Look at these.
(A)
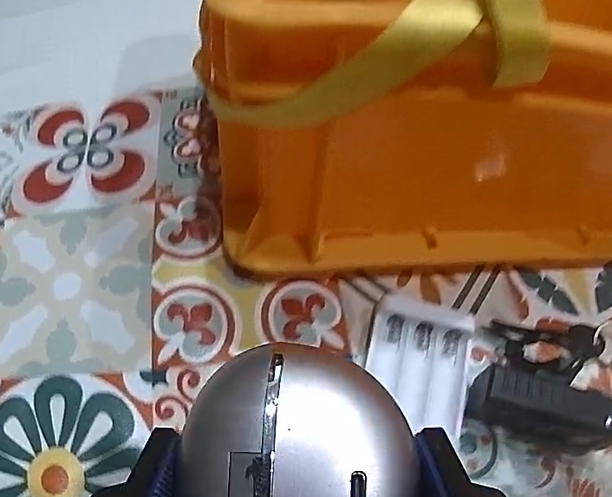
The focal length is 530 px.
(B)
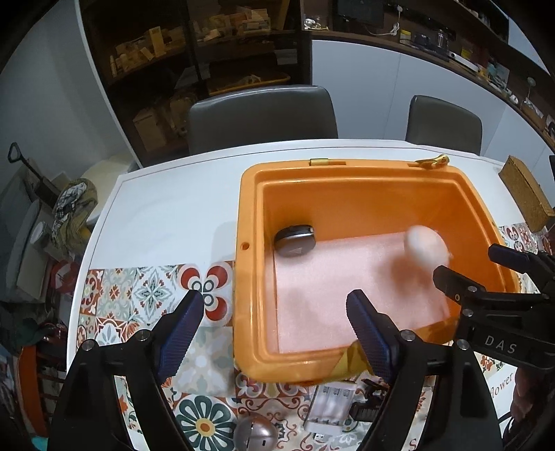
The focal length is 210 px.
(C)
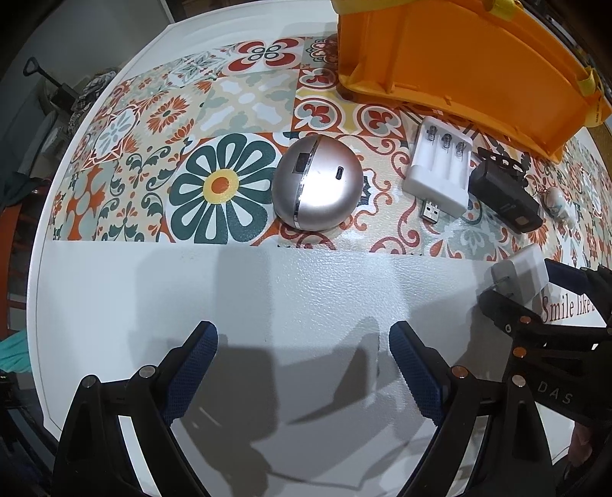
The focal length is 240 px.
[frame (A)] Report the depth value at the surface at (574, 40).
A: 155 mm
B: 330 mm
A
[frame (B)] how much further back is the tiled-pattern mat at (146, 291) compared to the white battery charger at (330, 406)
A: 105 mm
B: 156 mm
A
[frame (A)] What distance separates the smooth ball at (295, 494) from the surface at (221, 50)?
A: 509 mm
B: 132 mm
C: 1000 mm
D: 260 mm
B
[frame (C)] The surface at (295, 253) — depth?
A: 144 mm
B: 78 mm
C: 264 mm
A
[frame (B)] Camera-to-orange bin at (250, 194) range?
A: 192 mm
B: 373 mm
A
